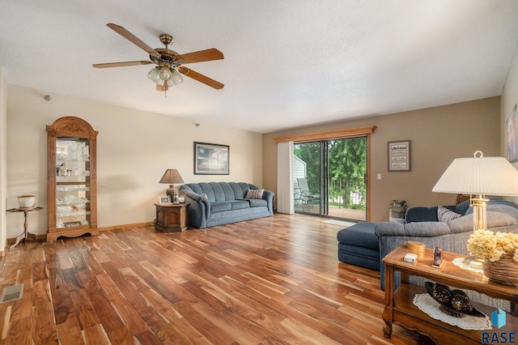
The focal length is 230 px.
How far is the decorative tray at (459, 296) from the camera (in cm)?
145.2
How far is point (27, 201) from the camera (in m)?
3.506
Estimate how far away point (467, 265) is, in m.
1.493
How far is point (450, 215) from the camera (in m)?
2.589
